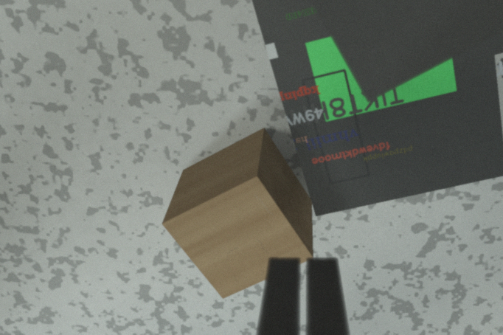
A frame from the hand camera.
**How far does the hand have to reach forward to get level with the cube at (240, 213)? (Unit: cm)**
Along where the gripper points, the separation between its tips and the cube at (240, 213) is 7.3cm.

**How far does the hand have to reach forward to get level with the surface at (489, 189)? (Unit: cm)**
Along where the gripper points, the separation between its tips and the surface at (489, 189) is 11.0cm.

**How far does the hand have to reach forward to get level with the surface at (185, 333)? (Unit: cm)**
Along where the gripper points, the separation between its tips and the surface at (185, 333) is 11.1cm.

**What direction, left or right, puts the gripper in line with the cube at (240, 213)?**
The side of the gripper that the cube at (240, 213) is on is the left.

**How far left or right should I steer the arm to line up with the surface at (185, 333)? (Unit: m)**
The lateral shift required before the jaws line up with the surface at (185, 333) is 0.053m left.

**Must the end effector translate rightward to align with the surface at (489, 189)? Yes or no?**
Yes.

